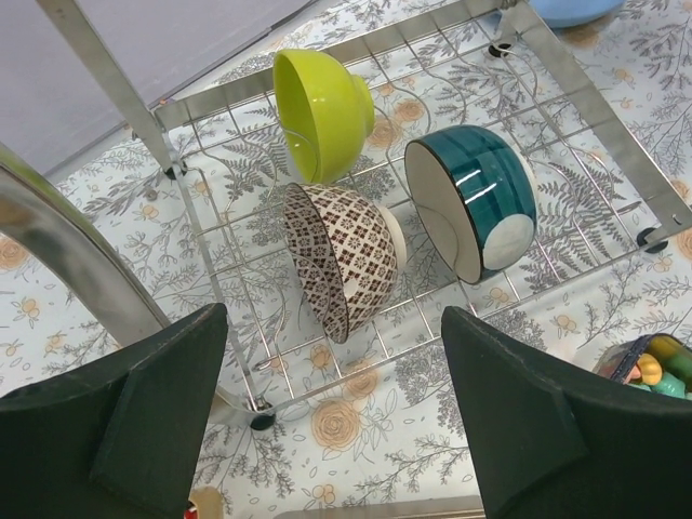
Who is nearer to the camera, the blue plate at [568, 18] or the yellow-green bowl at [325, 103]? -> yellow-green bowl
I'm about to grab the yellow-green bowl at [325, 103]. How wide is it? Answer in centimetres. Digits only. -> 8.0
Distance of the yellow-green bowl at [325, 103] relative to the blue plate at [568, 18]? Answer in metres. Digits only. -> 0.357
